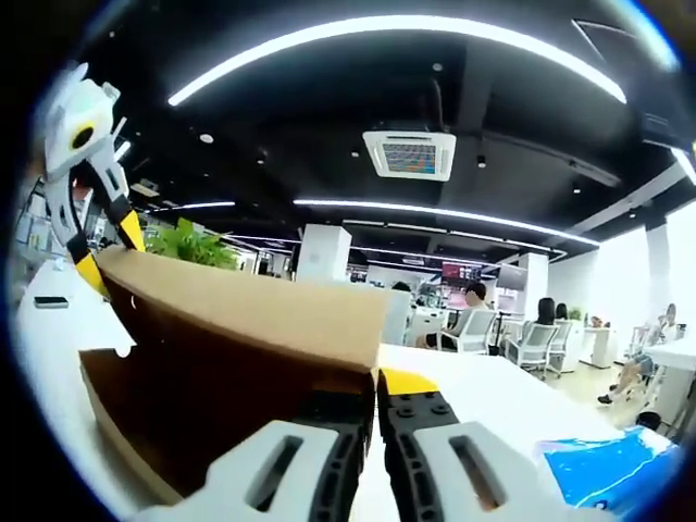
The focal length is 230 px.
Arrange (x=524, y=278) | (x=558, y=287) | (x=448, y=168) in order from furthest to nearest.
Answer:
(x=558, y=287) → (x=524, y=278) → (x=448, y=168)

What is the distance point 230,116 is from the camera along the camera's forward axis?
2030 millimetres

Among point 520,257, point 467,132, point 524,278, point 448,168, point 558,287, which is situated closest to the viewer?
point 467,132

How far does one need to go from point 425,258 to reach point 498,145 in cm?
312.5

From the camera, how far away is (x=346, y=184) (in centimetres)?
343.9

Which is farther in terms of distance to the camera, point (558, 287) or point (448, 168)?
point (558, 287)

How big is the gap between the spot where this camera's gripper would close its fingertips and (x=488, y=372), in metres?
0.696

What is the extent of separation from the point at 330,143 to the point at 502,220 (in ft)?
10.301

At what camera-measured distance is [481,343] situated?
211.9 centimetres

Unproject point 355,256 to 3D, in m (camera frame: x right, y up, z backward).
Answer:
(-0.201, 0.183, -5.159)

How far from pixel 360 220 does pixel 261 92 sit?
10.979 feet

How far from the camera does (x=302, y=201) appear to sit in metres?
4.114

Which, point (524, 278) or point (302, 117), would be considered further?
point (524, 278)

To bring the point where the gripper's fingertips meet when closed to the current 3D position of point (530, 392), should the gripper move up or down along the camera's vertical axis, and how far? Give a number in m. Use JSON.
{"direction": "down", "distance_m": 0.287}

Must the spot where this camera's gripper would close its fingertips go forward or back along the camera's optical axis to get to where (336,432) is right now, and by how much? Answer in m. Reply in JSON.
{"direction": "back", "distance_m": 0.074}

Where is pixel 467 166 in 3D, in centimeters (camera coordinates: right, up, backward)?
(132.2, 125.1, -255.3)

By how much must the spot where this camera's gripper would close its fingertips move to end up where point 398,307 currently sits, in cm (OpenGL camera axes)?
(15.0, -14.5, -92.6)

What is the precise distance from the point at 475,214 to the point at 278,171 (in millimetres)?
3359

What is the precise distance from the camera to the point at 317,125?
2253 millimetres

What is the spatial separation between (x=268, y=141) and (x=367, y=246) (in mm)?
3112

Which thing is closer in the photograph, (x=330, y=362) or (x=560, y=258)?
(x=330, y=362)

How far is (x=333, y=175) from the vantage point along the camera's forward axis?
10.635 feet

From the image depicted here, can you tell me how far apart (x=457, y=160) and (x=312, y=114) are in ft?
5.917

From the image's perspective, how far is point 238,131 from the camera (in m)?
2.292

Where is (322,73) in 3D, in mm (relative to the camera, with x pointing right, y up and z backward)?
(-384, 1762, -1547)

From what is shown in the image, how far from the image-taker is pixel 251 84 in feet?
5.244

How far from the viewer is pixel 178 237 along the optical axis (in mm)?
530
